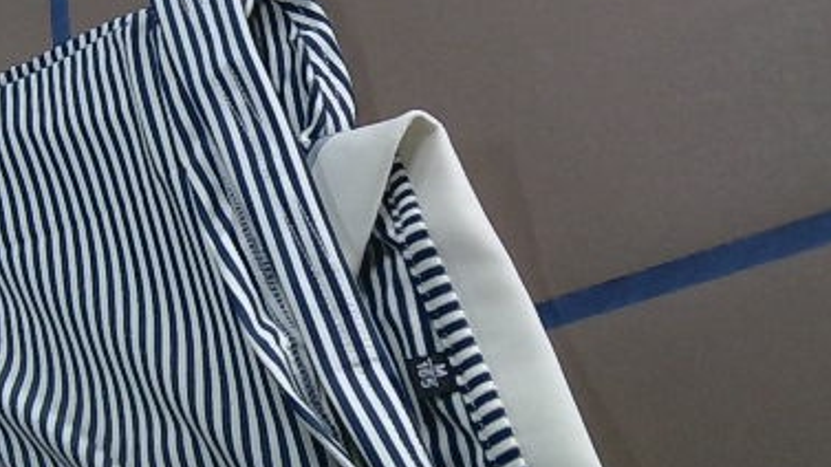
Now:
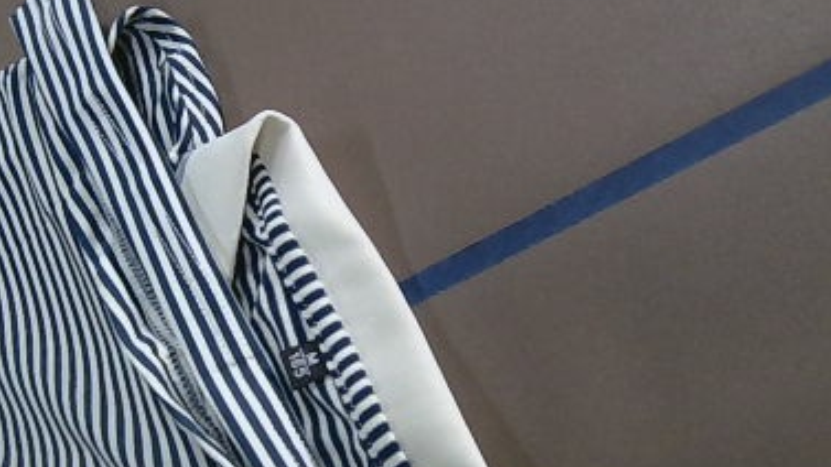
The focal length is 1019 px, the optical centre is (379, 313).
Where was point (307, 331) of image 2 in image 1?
[437, 342]
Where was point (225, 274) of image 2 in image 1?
[353, 270]
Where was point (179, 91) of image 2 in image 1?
[314, 71]
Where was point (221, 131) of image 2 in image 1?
[355, 119]
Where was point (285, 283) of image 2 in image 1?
[418, 289]
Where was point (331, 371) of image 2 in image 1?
[460, 386]
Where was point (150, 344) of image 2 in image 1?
[272, 332]
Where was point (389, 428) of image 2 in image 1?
[519, 454]
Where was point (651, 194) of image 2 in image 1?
[814, 258]
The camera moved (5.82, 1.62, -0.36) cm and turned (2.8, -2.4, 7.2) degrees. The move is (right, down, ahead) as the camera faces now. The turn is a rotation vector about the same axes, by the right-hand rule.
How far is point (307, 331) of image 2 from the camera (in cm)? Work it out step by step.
Match in image 1: (437, 342)
Lens distortion: small
Corrected for the turn = (437, 342) rotated by (-2.8, 2.4, -7.2) degrees = (486, 382)
Disparity in x = 486 - 307 = 179 px
Pixels from centre = 486 - 379 = 107 px
Depth = (focal length × move right - pixels from centre × move ahead) / disparity = (1019 × 5.82 - 107 × (-0.36)) / 179 = (5930.58 - (-38.52)) / 179 = 5969.1 / 179 = 33.3 cm
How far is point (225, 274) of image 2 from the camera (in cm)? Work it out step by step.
Match in image 1: (353, 270)
Lens distortion: small
Corrected for the turn = (353, 270) rotated by (-2.8, 2.4, -7.2) degrees = (394, 321)
Disparity in x = 394 - 225 = 169 px
Pixels from centre = 394 - 379 = 15 px
Depth = (focal length × move right - pixels from centre × move ahead) / disparity = (1019 × 5.82 - 15 × (-0.36)) / 169 = (5930.58 - (-5.4)) / 169 = 5935.98 / 169 = 35.1 cm
